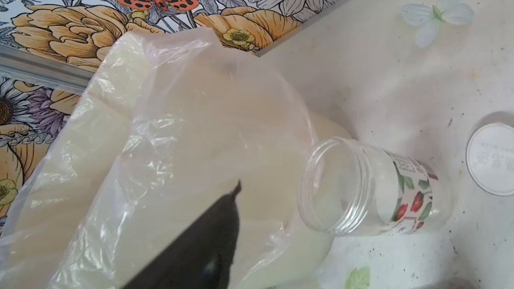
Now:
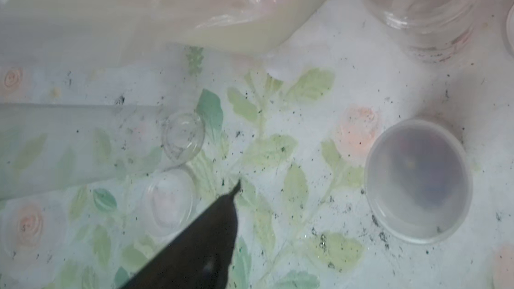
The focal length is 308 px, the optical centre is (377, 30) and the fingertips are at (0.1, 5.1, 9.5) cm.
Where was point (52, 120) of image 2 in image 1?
out of view
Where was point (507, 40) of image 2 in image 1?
[475, 181]
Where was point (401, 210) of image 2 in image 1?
out of view
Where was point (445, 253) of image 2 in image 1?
out of view
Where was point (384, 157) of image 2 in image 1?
out of view
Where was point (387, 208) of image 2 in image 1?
out of view
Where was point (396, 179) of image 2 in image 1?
out of view
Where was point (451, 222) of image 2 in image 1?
out of view
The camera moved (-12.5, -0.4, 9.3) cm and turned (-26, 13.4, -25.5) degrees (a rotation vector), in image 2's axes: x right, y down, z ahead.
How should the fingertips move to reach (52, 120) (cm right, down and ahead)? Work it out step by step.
Match in image 1: out of view, so can't triangulate
Depth by eye ≈ 20.9 cm
Right of the camera ≈ -22.1 cm
Down from the camera ≈ 5.6 cm
From the fingertips = (right, down, depth) - fingertips = (-22.1, 5.6, 20.9) - (0.1, 5.1, 9.5) = (-22.2, 0.5, 11.4) cm
Between the fingers? no
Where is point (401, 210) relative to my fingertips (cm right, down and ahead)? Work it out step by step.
Match in image 1: out of view, so can't triangulate
Depth by eye ≈ 15.6 cm
Right of the camera ≈ 1.2 cm
Down from the camera ≈ 8.5 cm
From the fingertips = (right, down, depth) - fingertips = (1.2, 8.5, 15.6) - (0.1, 5.1, 9.5) = (1.1, 3.4, 6.1) cm
Between the fingers? no
